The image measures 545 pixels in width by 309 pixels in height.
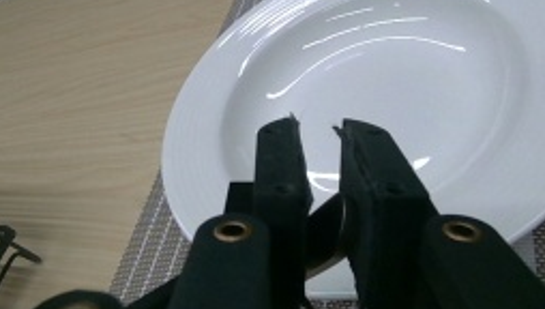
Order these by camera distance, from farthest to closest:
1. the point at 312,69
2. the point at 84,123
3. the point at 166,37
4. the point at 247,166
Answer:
the point at 166,37, the point at 84,123, the point at 312,69, the point at 247,166

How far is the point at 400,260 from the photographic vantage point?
0.259ft

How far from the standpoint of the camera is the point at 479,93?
0.715 feet

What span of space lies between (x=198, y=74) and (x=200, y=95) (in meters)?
0.017

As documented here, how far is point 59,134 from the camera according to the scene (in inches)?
15.14

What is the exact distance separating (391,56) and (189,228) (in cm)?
14.3

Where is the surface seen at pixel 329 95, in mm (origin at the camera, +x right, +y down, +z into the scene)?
(32, -34, 263)

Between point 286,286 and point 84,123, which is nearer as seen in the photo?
point 286,286

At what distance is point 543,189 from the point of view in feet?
0.507

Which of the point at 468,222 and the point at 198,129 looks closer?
the point at 468,222

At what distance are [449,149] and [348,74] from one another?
7.9 cm

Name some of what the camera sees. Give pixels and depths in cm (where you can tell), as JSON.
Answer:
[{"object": "fork", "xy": [322, 241]}, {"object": "plate", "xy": [423, 52], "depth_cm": 24.9}]

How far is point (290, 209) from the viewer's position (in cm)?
7.7

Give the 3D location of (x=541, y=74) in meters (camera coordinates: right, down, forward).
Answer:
(0.110, -0.033, 0.187)

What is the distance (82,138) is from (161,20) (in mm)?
135

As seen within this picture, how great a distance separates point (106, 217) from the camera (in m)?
0.297

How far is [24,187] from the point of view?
35.9cm

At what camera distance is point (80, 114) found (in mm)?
387
